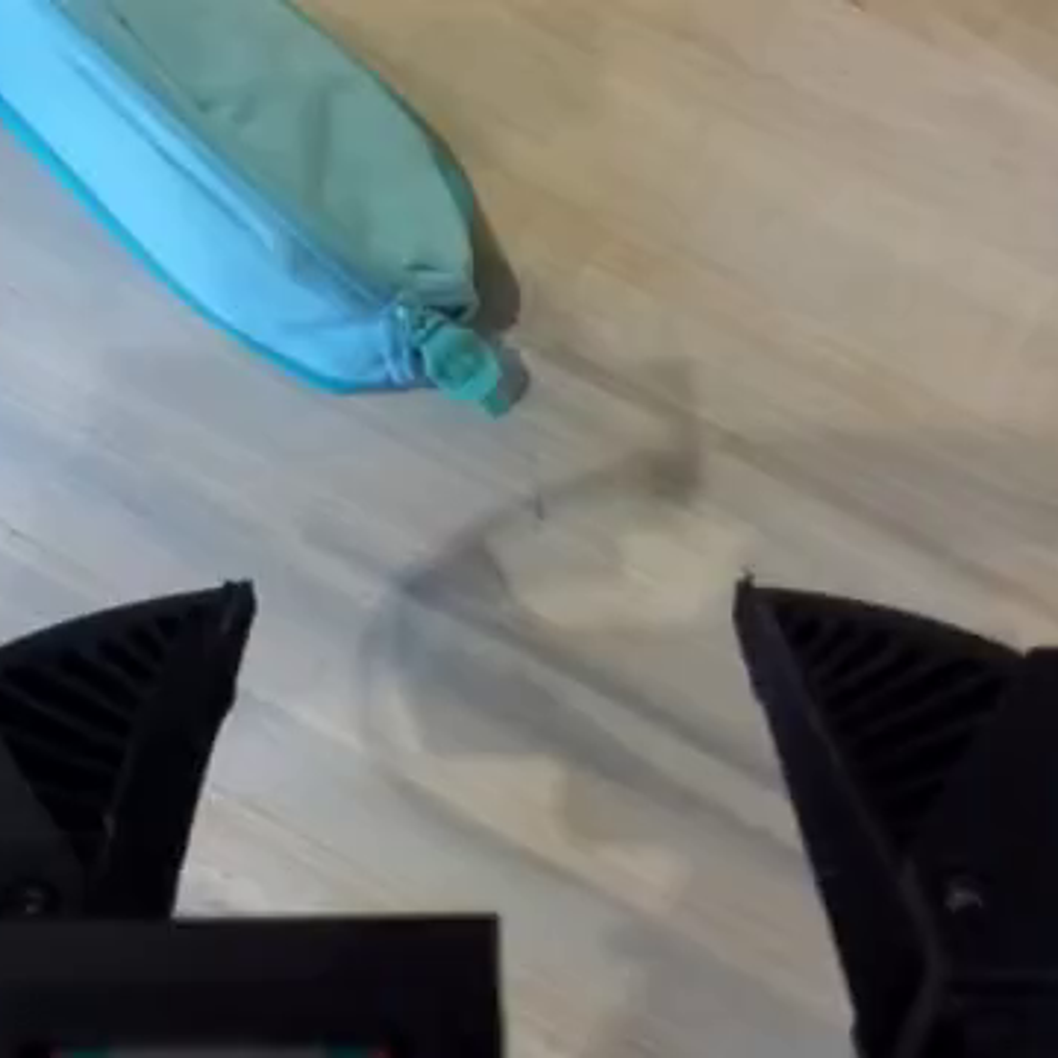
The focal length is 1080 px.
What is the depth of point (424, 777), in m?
0.362
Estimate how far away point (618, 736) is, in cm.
35.3
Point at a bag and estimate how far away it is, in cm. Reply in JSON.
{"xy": [233, 145], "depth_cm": 26.5}
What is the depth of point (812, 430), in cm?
33.9
